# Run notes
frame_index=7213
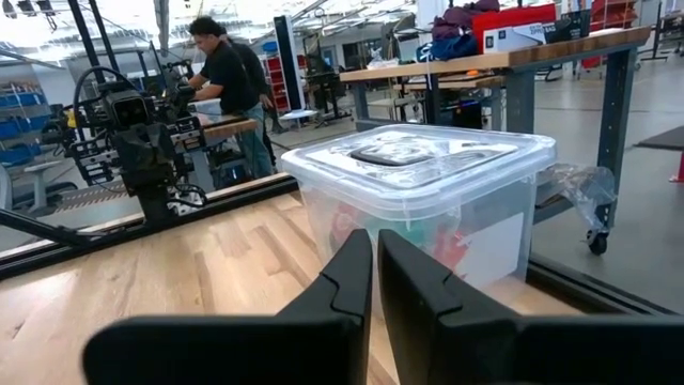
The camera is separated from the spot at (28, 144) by 3972 mm.
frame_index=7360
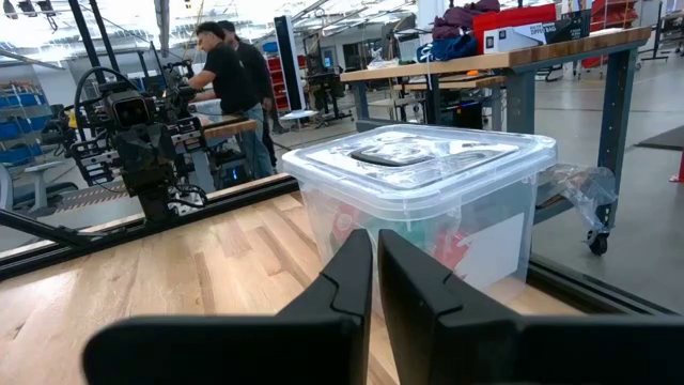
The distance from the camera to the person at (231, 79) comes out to 2522 mm.
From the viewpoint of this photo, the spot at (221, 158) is 2653 mm away.
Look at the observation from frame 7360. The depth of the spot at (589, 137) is 3172 mm.
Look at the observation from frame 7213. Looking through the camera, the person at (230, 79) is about 2560 mm away.
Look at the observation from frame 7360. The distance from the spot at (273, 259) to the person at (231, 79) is 2302 mm.
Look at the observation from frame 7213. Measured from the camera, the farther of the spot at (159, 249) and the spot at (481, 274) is the spot at (159, 249).
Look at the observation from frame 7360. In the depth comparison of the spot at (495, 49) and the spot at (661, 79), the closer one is the spot at (495, 49).
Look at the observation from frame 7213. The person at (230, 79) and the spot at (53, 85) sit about 3487 mm from each other.
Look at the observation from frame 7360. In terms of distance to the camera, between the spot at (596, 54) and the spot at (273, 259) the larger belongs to the spot at (596, 54).
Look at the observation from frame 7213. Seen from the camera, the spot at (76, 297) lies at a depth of 504 mm.
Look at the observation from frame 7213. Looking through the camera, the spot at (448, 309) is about 61 mm away.
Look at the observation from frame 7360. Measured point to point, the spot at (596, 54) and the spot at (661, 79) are 5467 mm apart.
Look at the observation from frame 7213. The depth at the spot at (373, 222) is 295 mm.
